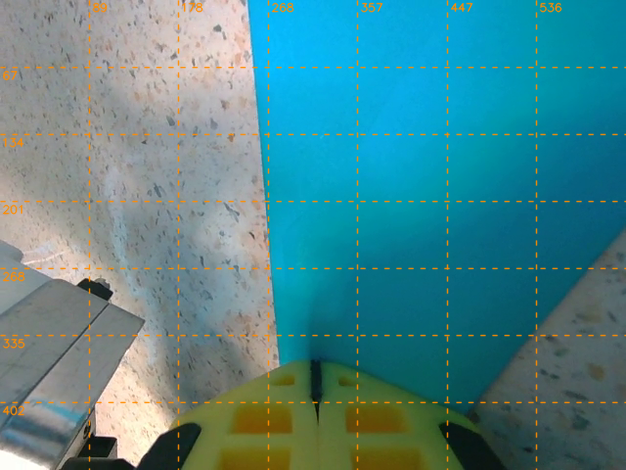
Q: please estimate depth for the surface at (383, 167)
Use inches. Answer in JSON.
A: {"estimate_in": 2.6}
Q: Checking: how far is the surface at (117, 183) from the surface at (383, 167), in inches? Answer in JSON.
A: {"estimate_in": 4.7}
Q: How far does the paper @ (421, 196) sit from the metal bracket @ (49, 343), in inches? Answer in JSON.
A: {"estimate_in": 2.8}
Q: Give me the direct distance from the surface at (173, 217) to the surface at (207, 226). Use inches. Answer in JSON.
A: {"estimate_in": 0.8}
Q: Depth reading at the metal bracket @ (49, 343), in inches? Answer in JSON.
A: {"estimate_in": 2.7}
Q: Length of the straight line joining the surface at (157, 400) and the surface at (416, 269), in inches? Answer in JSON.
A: {"estimate_in": 6.6}
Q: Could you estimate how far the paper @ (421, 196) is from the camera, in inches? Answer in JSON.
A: {"estimate_in": 2.5}
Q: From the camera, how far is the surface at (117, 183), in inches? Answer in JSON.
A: {"estimate_in": 5.8}
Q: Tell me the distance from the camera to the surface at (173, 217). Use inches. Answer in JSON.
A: {"estimate_in": 4.9}
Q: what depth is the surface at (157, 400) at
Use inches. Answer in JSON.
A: {"estimate_in": 7.3}
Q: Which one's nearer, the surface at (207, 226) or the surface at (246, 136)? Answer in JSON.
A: {"estimate": "surface at (246, 136)"}
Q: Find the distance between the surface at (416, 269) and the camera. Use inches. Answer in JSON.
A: {"estimate_in": 2.7}
